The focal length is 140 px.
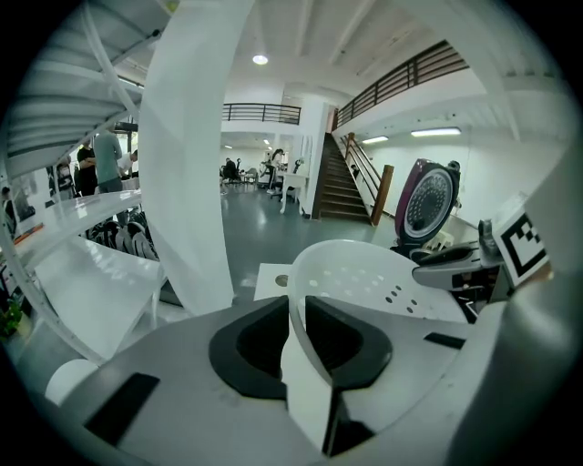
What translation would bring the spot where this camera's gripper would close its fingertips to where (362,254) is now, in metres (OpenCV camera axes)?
(0.089, -0.019, 0.078)

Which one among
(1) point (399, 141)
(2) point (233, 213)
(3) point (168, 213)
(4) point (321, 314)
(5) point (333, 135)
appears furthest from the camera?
(5) point (333, 135)

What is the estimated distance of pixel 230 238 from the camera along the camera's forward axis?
1713 mm

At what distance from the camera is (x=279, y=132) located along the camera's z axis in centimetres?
463.4

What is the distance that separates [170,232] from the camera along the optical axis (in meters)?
0.379

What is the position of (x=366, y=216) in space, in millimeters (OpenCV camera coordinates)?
(1566, -329, 2822)

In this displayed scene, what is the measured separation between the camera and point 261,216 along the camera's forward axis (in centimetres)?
247.1

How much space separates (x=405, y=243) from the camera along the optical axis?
0.375 m

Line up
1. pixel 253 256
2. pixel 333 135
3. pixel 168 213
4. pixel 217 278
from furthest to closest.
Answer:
pixel 333 135
pixel 253 256
pixel 217 278
pixel 168 213

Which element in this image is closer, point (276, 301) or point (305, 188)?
point (276, 301)

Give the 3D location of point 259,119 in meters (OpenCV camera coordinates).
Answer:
(-1.392, -4.270, 4.305)

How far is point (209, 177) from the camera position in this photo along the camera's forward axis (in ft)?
1.534

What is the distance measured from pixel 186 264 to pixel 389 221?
3.845 m

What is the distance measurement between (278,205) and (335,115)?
15.596 ft

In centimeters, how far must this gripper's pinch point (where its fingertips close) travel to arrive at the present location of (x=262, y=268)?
43.6

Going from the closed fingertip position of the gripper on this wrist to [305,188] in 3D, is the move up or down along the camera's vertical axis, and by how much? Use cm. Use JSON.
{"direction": "up", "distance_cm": 84.9}

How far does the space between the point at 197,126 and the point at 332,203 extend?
8.945 feet

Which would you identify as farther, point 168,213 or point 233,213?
point 233,213

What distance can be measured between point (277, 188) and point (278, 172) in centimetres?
47.4

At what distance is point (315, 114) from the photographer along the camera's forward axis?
210.7 cm

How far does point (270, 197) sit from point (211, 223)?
10.724ft

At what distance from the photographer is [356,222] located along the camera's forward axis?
8.863 feet

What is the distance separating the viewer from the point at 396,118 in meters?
2.080

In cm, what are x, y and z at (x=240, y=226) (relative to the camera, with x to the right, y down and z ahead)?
(-84.8, -7.6, 204.3)

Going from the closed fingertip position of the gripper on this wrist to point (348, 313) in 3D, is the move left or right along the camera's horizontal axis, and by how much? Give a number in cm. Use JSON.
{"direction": "right", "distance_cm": 2.5}

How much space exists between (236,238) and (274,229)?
0.583m

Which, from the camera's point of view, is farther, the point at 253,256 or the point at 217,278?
the point at 253,256
